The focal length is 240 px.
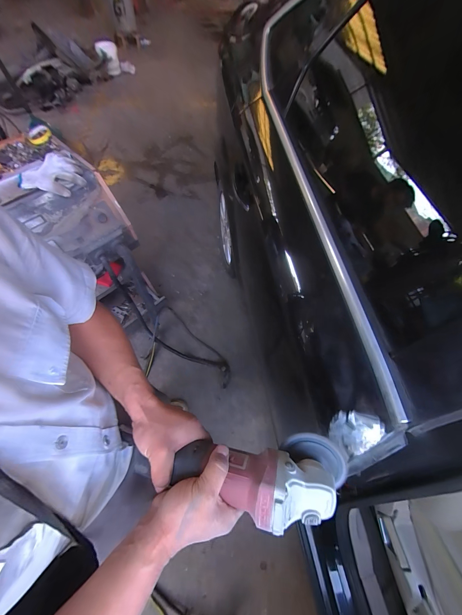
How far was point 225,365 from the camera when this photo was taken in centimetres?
143.1

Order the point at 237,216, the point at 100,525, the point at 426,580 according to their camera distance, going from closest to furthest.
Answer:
1. the point at 100,525
2. the point at 426,580
3. the point at 237,216

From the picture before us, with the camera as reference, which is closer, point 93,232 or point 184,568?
point 93,232

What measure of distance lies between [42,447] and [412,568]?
101.6cm

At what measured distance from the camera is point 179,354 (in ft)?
4.938

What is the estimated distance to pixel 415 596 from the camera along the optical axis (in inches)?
25.89

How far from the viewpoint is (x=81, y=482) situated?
0.296 m

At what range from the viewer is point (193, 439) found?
350mm

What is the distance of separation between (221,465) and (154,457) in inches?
3.42

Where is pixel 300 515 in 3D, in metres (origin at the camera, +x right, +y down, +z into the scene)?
(0.086, 0.255, 0.292)

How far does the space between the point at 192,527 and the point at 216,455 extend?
0.238ft

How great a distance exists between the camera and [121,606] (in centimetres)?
23.3

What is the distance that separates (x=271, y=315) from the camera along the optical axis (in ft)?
4.933

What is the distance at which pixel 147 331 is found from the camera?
135.7 centimetres

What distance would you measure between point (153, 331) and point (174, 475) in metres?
1.121

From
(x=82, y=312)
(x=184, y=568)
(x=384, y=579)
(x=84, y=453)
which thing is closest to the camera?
(x=84, y=453)

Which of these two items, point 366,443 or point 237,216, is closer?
point 366,443

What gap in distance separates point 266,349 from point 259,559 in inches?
38.13

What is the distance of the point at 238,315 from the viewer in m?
1.616

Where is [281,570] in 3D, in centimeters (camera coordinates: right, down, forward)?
(22.3, 115.4, 104.5)

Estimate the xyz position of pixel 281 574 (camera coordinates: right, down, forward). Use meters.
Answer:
(0.220, 1.167, 1.040)

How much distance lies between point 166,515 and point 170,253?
6.544ft

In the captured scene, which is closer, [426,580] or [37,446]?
[37,446]
